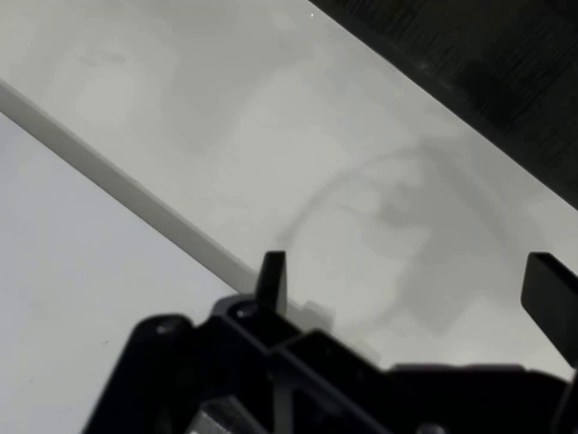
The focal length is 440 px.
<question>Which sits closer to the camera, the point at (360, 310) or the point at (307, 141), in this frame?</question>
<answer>The point at (360, 310)</answer>
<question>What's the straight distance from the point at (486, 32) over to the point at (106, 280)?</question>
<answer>Around 0.996 m</answer>
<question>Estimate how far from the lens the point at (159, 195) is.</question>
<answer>Around 0.405 m</answer>
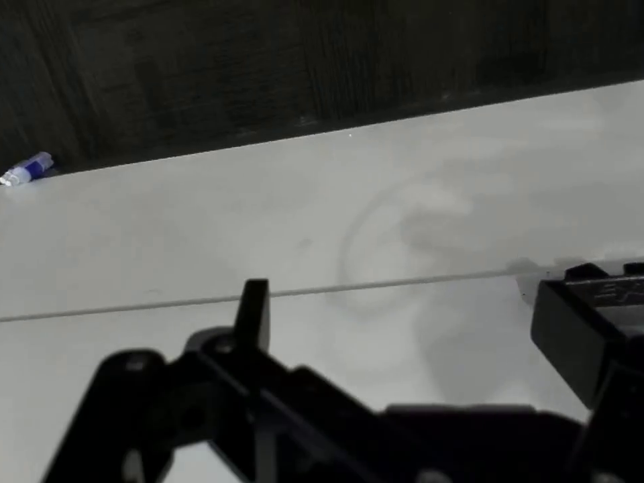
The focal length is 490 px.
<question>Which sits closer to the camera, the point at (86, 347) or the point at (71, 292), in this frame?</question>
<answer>The point at (86, 347)</answer>
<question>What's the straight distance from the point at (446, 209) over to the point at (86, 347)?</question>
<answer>Around 0.535 m</answer>
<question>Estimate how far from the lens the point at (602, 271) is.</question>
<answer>Around 0.514 m</answer>
